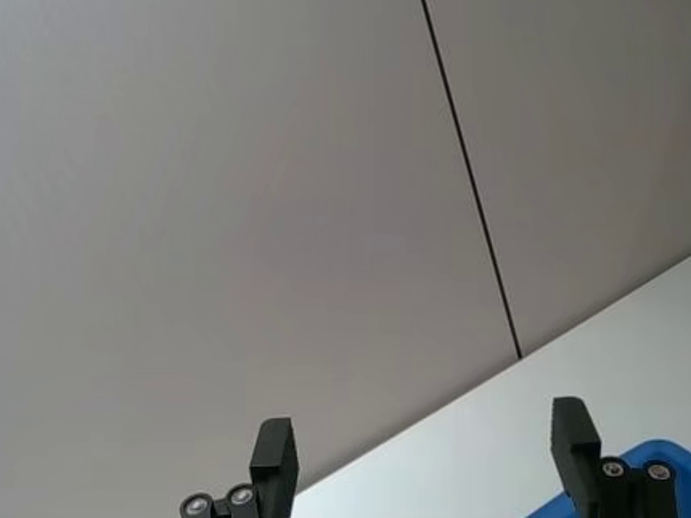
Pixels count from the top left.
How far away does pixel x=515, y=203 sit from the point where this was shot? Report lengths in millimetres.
Roughly 570 millimetres from the viewpoint.
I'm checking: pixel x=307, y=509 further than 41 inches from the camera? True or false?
false
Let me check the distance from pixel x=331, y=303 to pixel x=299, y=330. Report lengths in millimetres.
I'd say 33 millimetres.
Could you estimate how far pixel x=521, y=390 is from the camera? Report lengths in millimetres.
548 millimetres, roughly.
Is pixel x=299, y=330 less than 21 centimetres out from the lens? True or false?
false
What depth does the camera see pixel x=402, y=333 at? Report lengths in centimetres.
55.1 centimetres.
